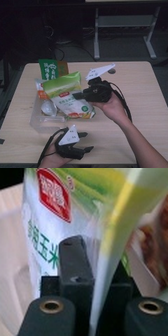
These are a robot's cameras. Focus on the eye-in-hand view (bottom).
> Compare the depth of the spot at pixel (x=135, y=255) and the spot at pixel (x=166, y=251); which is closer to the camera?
The spot at pixel (x=166, y=251)
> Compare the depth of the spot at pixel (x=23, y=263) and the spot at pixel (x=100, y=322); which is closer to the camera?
The spot at pixel (x=100, y=322)
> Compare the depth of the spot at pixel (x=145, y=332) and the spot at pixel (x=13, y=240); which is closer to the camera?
The spot at pixel (x=145, y=332)
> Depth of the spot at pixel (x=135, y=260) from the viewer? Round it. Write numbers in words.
Thirty-eight centimetres
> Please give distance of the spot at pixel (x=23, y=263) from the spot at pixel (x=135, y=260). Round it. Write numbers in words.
Fourteen centimetres
